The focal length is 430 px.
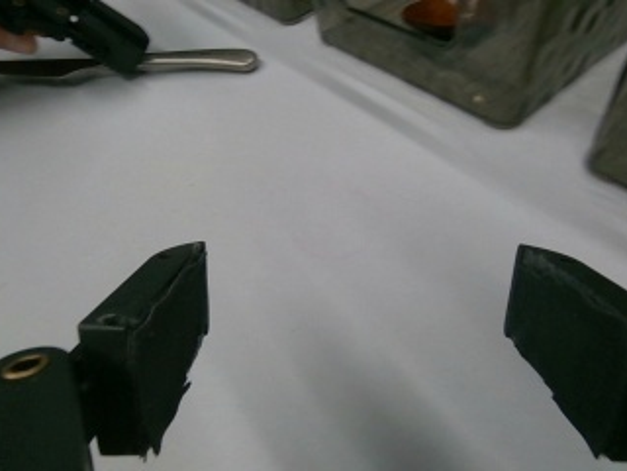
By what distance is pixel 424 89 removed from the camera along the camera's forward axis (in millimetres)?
230

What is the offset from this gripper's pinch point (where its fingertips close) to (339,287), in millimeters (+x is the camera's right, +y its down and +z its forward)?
(1, 12, 57)

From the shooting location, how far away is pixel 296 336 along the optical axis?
160 millimetres

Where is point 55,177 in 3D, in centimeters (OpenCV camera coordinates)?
(-15.0, -3.4, 24.7)

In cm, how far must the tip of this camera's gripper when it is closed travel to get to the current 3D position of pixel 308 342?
5.6

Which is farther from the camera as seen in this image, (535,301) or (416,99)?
(416,99)

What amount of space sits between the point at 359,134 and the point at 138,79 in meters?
0.174

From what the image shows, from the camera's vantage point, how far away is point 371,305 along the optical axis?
16.2 centimetres

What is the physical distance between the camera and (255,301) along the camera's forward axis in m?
0.172

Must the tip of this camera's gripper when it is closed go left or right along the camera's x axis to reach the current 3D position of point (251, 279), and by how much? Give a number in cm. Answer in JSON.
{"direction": "left", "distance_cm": 3.5}

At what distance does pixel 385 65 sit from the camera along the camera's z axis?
0.792 ft

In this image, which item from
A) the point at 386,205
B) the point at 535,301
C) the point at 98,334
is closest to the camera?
the point at 98,334

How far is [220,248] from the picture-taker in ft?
0.631

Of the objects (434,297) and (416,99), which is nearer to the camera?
(434,297)

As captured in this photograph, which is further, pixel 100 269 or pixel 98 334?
pixel 100 269

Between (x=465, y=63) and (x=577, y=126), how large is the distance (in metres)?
0.059

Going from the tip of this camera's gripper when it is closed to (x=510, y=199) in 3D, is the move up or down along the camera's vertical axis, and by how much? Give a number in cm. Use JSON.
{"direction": "up", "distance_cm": 2.4}

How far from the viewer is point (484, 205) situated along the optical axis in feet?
0.586

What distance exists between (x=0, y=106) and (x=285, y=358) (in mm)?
301

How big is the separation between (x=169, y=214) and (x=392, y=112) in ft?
0.414

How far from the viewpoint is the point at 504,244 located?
0.166 m

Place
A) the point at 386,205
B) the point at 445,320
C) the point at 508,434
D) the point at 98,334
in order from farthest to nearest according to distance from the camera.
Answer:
the point at 386,205, the point at 445,320, the point at 508,434, the point at 98,334

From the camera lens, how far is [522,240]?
0.543ft

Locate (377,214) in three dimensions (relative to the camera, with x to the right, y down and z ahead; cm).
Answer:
(2.8, -0.9, 18.6)

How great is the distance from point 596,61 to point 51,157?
311 mm

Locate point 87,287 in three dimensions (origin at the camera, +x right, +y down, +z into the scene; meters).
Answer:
(-0.104, 0.024, 0.194)

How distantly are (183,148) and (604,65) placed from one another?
226mm
